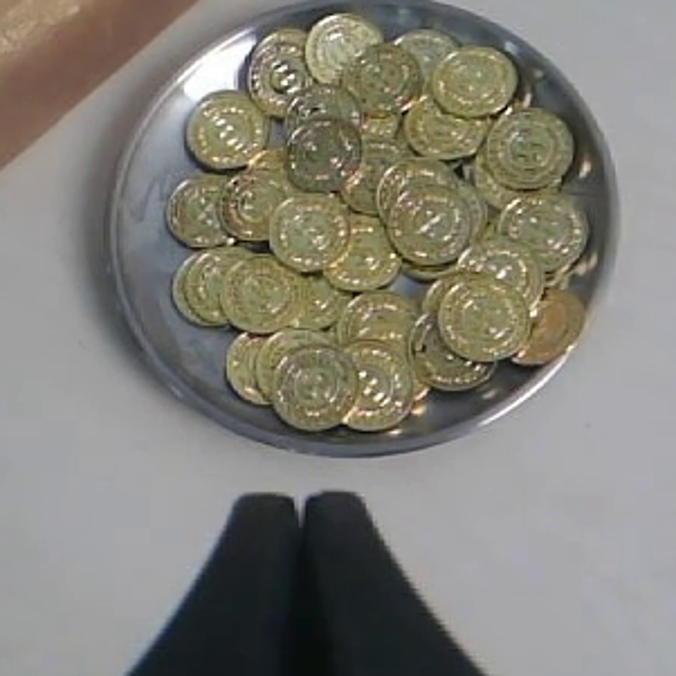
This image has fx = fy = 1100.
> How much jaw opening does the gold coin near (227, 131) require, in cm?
approximately 3.4 centimeters
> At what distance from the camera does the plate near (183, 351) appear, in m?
approximately 0.434 meters
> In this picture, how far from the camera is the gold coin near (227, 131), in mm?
approximately 470 millimeters
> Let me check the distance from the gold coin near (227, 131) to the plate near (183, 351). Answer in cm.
approximately 9.9 centimeters
